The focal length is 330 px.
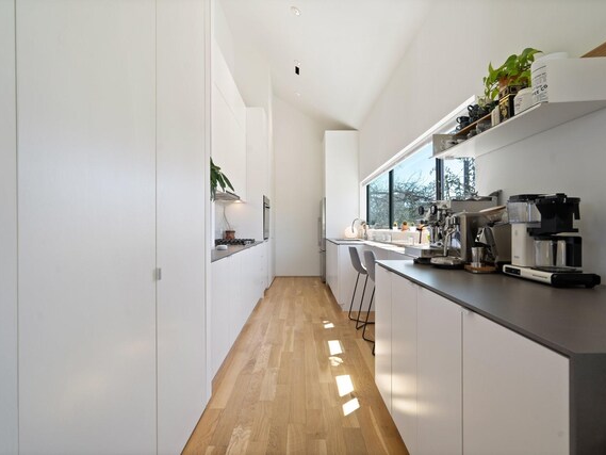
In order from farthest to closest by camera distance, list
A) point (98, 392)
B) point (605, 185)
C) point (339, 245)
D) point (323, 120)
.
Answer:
point (323, 120)
point (339, 245)
point (605, 185)
point (98, 392)

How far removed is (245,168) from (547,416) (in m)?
5.07

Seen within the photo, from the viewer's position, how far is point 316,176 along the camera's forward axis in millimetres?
7809

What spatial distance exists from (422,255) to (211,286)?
4.50 feet

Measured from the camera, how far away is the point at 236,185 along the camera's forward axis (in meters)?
4.55

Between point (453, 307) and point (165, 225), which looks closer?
point (453, 307)

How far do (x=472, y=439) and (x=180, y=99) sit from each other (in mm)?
1781

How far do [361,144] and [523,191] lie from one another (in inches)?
192

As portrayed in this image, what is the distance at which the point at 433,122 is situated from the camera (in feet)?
9.33

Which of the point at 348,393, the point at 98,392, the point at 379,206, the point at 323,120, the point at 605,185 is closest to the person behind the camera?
the point at 98,392

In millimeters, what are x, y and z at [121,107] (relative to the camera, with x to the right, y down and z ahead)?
(-579, -385, 1055)

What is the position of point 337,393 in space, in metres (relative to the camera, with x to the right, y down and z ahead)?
(0.22, 1.09, 2.17)

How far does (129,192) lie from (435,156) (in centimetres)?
178

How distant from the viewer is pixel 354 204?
21.7 feet

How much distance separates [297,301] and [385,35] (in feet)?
12.0

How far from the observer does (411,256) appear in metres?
2.82

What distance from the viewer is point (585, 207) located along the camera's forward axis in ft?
4.32

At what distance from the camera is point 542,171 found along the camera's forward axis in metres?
1.55

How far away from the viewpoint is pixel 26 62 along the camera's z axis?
67 centimetres

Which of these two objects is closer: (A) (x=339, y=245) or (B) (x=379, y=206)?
(A) (x=339, y=245)

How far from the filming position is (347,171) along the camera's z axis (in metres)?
6.61

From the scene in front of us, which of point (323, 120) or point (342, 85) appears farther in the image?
point (323, 120)

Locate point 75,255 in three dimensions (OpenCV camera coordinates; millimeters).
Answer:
(-568, 69, 822)
